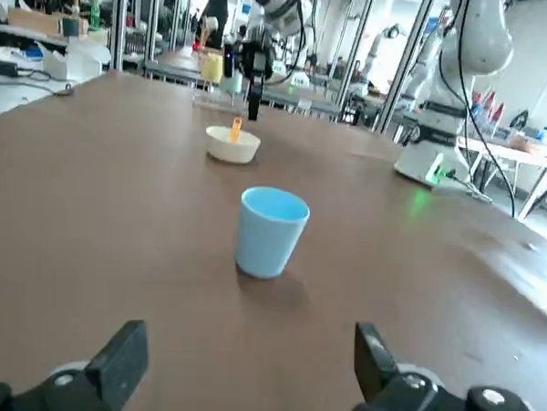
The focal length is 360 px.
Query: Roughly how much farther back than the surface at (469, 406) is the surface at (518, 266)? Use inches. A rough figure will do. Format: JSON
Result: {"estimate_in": 21}
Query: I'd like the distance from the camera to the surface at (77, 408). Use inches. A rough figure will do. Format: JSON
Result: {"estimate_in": 3}
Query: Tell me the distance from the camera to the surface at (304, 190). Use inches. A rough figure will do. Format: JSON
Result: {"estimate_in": 28}
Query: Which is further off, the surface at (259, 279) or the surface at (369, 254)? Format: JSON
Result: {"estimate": "surface at (369, 254)"}
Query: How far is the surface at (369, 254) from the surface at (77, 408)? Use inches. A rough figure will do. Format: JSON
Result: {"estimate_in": 19}
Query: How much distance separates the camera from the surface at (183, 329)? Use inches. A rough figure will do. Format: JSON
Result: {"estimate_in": 12}
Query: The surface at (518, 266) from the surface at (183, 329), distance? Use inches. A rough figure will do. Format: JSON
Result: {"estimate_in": 23}
